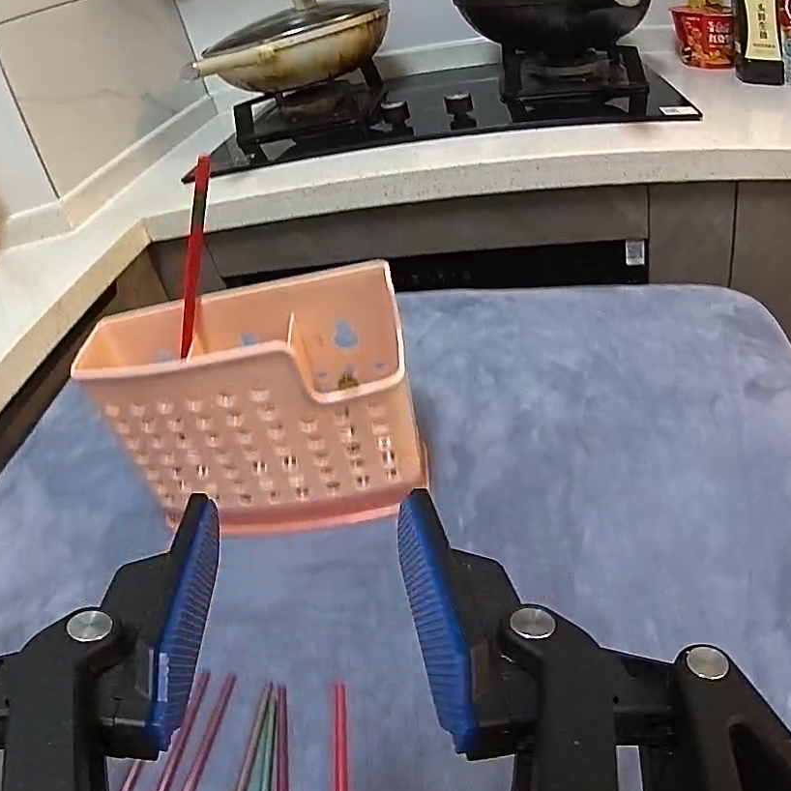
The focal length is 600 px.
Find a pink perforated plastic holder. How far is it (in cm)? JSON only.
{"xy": [284, 418], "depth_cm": 32.8}
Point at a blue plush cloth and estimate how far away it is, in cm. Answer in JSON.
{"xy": [639, 449], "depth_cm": 35.3}
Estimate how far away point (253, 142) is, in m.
0.930
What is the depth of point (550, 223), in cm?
67.7
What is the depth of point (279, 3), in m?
1.107
